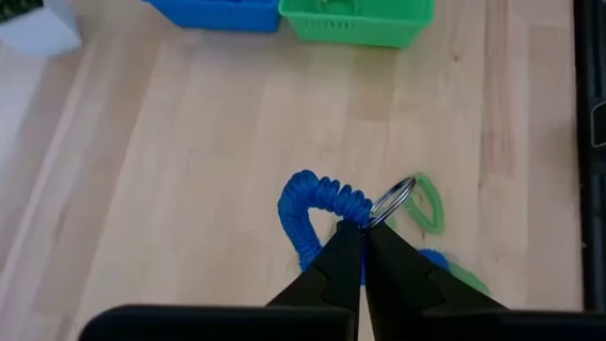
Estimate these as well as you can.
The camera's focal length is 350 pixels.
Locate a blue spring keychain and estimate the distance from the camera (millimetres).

x=306, y=199, 120 mm

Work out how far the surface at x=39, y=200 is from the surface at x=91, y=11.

Roughly 244 mm

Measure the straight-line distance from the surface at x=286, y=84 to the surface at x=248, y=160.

Roughly 96 mm

